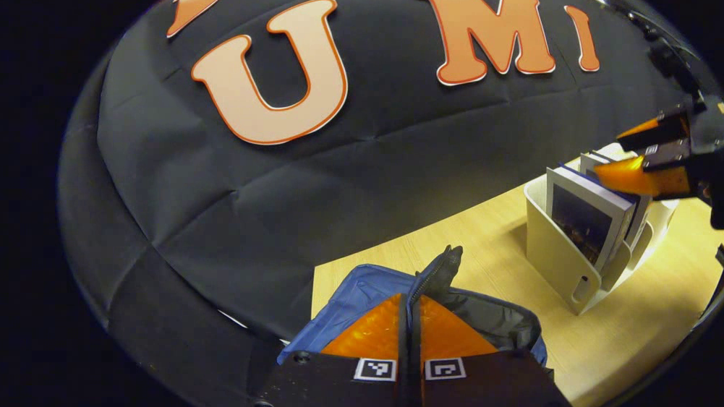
Estimate the camera's range to the spot at (243, 192). In cm, please. Leave out the unit. 50.8
Where along the depth axis is the spot at (241, 122), counting from the camera in cm? Leave out the unit. 41.5
How far apart are the spot at (427, 108) and the spot at (264, 209) in real space, point to point in cm? Leave out the unit. 45.9
Which is more close to camera, the spot at (264, 209) or the spot at (427, 108)? spot at (427, 108)
How much more remote from the camera is the spot at (519, 220) than the spot at (267, 110) in cm? Leave out the unit. 7.8
how far away is the spot at (519, 220) from the spot at (243, 192)
In cm, please. Leave out the unit. 68.9
